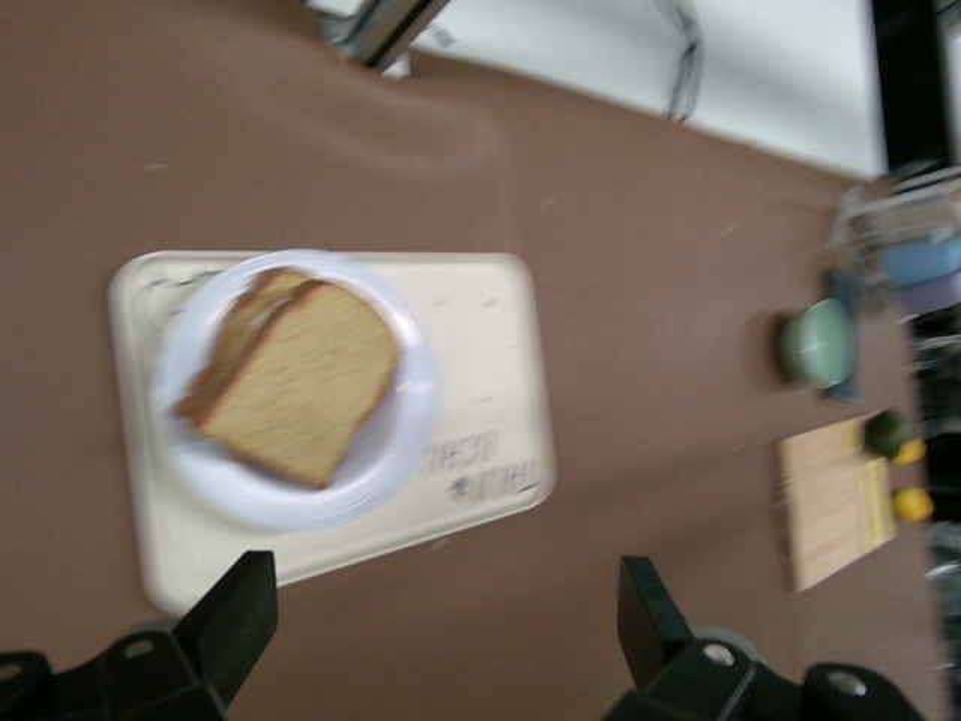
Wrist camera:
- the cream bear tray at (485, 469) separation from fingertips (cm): 43
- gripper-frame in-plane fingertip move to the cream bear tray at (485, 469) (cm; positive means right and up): 1, -8
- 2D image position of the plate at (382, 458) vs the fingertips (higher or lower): higher
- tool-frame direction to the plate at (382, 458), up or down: down
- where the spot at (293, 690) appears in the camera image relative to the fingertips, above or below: below
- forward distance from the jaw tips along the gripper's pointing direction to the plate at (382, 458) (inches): 13
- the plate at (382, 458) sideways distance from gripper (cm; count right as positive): -8
